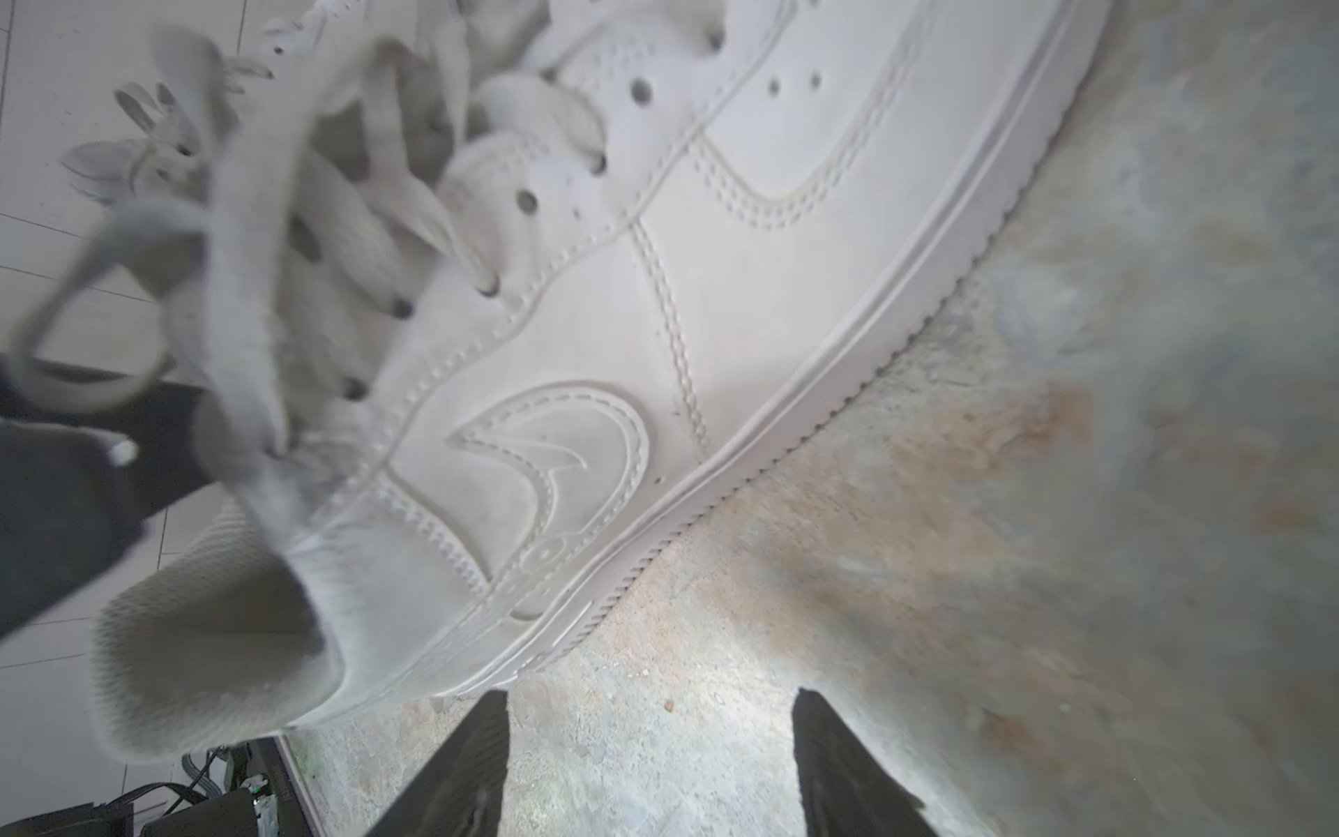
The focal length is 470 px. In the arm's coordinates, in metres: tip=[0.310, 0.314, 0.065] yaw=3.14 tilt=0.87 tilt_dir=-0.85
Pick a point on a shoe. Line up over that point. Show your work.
Shoe: pixel (555, 338)
Going straight down, the gripper lands at: (758, 656)
Error right in the image ≈ -0.004 m
Error up in the image ≈ 0.067 m
Image right, in the arm's axes = (cos(yaw), sin(yaw)) = (cos(3.14), sin(3.14)) = (-1.000, 0.002)
Image up, in the arm's axes = (-sin(yaw), cos(yaw)) = (-0.002, -1.000)
Move = error right × image right + error up × image up = -0.004 × (-1.000, 0.002) + 0.067 × (-0.002, -1.000) = (0.004, -0.067) m
Target = tip + move = (0.310, 0.314) + (0.004, -0.067) = (0.314, 0.247) m
Length of the move = √(0.004² + (-0.067)²) = 0.067 m
Already lined up (within 0.02 m)? 0.067 ≥ 0.02, so no
